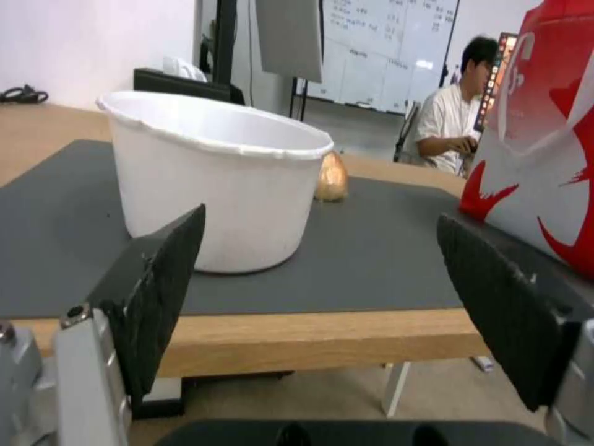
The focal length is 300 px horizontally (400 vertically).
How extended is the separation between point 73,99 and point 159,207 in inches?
25.88

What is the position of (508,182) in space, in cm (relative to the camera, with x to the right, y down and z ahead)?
(35.0, -5.3, 49.5)

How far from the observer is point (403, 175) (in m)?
0.82

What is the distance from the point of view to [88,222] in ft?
1.00

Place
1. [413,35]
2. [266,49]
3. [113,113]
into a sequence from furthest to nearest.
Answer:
[413,35] → [266,49] → [113,113]

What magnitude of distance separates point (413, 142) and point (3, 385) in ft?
7.84

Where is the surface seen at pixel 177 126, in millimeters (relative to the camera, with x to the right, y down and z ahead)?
(-157, -95, 387)

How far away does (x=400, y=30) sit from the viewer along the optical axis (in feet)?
9.56

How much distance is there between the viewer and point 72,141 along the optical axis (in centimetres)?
50.6

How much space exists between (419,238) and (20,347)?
456 mm

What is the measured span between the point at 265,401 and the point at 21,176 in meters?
0.99

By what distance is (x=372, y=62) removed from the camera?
9.654 feet

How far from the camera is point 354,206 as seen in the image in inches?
20.08

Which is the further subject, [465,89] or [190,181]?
[465,89]

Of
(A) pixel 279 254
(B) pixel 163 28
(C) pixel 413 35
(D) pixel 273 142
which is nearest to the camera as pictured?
(A) pixel 279 254

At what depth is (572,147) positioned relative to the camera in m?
0.41

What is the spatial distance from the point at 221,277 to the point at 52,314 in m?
0.12

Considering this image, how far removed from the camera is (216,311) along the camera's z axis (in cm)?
24.4

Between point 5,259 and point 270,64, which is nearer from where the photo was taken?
point 5,259

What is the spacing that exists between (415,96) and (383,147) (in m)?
0.51

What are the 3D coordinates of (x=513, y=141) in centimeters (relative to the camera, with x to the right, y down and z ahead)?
(34.6, -10.0, 47.8)

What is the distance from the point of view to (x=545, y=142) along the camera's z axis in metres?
0.43

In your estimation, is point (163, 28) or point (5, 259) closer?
point (5, 259)
